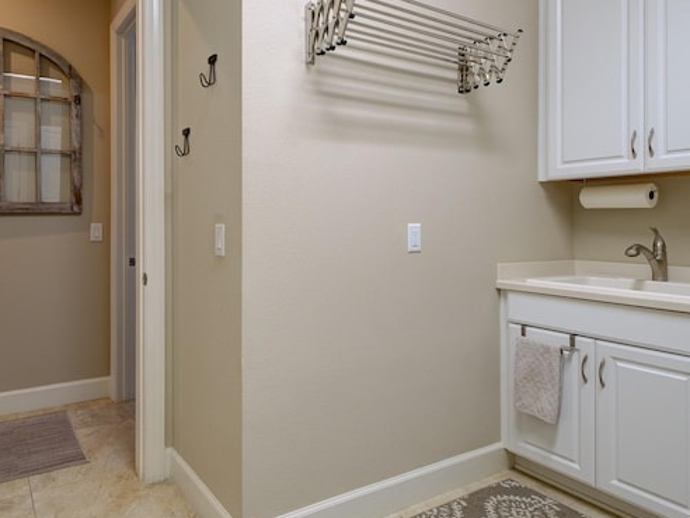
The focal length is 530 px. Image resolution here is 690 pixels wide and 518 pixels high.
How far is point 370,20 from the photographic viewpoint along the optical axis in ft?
6.20

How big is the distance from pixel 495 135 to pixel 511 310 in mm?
775

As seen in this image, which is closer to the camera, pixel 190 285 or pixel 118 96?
pixel 190 285

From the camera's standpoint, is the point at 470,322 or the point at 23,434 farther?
the point at 23,434

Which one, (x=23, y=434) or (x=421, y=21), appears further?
(x=23, y=434)

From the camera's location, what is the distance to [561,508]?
2093 millimetres

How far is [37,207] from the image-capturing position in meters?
3.05

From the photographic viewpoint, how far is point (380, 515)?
1.99 metres

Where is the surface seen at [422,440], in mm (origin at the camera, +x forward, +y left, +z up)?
(2130, -311, -730)

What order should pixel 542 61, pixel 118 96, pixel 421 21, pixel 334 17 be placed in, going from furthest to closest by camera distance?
pixel 118 96 → pixel 542 61 → pixel 421 21 → pixel 334 17

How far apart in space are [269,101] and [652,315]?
150cm

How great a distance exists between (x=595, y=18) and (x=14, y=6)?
311cm

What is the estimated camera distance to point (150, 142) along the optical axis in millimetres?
2215

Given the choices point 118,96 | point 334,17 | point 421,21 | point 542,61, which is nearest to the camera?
point 334,17

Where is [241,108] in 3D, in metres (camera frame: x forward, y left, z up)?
(1.65, 0.33, 0.47)

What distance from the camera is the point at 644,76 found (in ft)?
7.07

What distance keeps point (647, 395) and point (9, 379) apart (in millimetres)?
3273

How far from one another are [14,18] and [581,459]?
146 inches

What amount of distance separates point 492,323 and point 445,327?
0.30 m

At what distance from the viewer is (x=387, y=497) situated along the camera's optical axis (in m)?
2.01

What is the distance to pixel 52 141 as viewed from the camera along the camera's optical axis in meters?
3.11

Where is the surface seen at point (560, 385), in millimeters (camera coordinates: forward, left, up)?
(2142, -857, -505)

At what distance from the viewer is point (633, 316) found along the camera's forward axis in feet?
6.35
